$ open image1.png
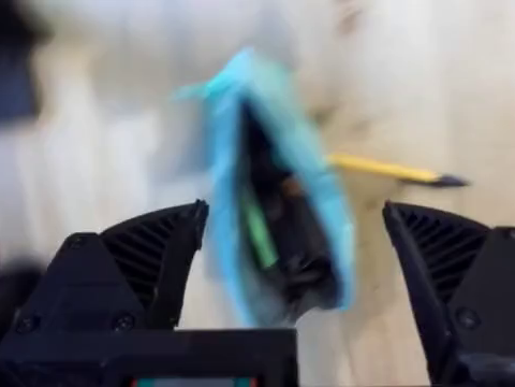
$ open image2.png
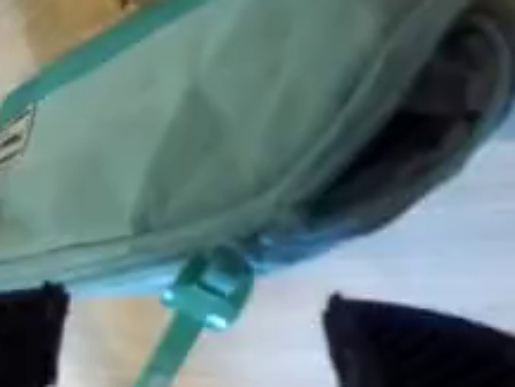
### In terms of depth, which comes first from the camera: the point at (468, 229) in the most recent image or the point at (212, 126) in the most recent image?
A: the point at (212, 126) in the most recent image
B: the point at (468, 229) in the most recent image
A

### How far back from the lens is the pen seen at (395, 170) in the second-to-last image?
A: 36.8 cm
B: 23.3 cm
A

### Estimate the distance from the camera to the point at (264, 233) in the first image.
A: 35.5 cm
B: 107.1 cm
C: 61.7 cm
A

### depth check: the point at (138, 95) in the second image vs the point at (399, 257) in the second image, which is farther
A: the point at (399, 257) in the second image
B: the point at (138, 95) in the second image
A

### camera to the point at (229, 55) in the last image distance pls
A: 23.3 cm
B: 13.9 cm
A

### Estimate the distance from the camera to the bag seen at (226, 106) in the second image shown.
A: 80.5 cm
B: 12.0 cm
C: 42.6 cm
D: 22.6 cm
D

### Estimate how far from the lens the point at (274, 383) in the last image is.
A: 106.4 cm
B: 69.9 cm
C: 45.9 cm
C

